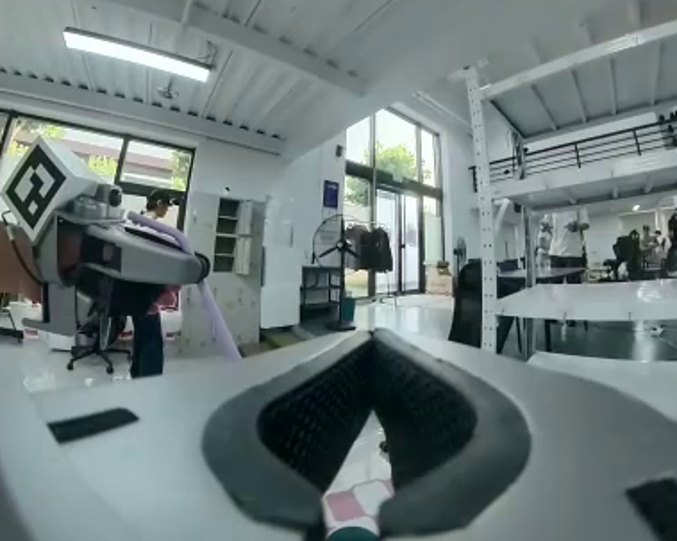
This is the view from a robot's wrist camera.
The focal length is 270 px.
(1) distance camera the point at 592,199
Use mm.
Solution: 896 mm.
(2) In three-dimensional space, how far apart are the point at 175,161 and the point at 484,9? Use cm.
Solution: 371.5 cm.
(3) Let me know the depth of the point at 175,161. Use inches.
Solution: 122.0 in.
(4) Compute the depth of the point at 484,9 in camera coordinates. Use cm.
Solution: 105.0 cm.
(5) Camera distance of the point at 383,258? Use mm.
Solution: 4171 mm.
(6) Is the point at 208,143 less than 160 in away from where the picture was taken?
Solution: Yes.
